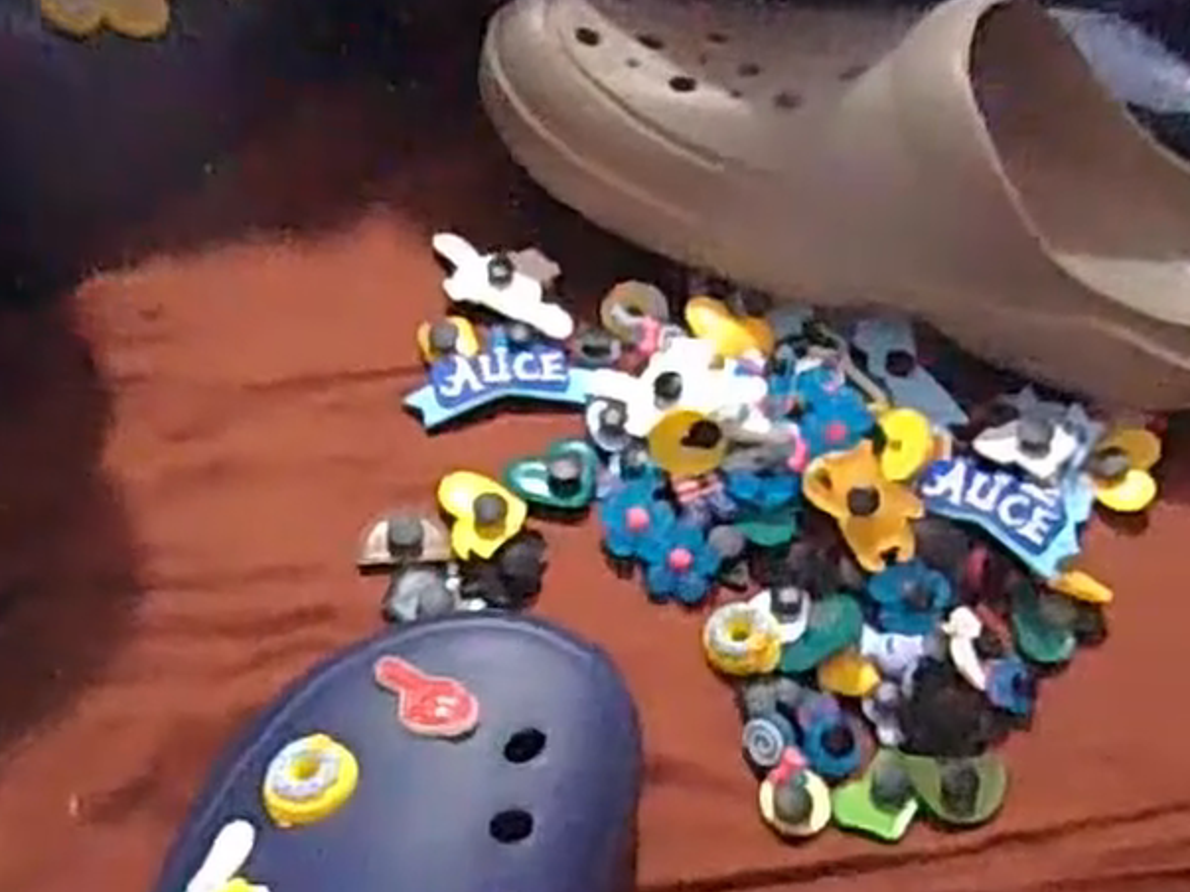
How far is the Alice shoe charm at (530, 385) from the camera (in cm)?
49.5
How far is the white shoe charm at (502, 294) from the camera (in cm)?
52.1
